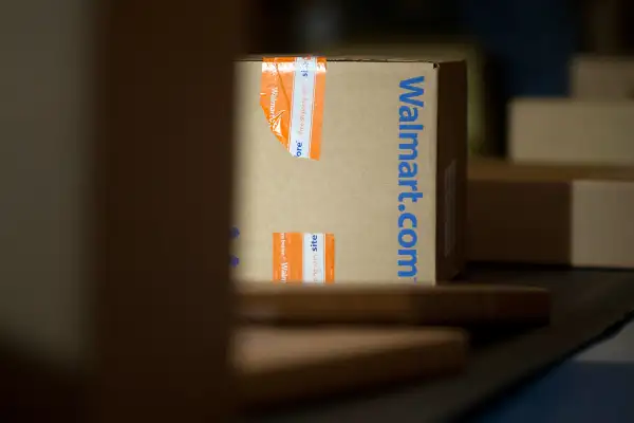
distance camera the orange packing tape at <295, 103>
(A) 1.31 m
(B) 1.88 m
(B)
The surface at <123, 345> is how far from the camera?
(A) 1.13 m
(B) 0.55 m
(A)
At what distance from the camera does the surface at <302, 213> appear?
(A) 3.39 m
(B) 1.06 m
(C) 1.90 m
(C)
For this image, is the surface at <193, 247> less than 0.6 m away from the camera?
(A) No
(B) Yes
(A)
Estimate the distance from the camera to the surface at <402, 78>.
(A) 1.88 m
(B) 1.10 m
(A)
